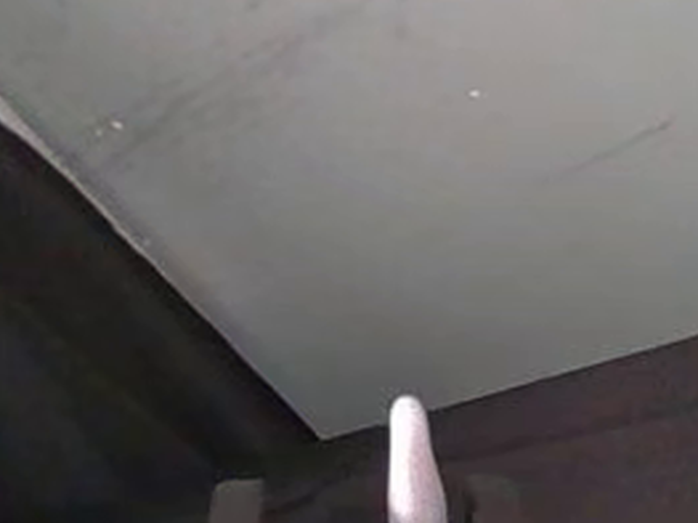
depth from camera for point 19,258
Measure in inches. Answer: 39.4
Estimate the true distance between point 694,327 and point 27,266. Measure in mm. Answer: 604
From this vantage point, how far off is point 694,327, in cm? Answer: 85.7
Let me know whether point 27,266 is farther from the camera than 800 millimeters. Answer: Yes
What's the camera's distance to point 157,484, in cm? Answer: 107.4
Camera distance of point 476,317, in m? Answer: 0.942
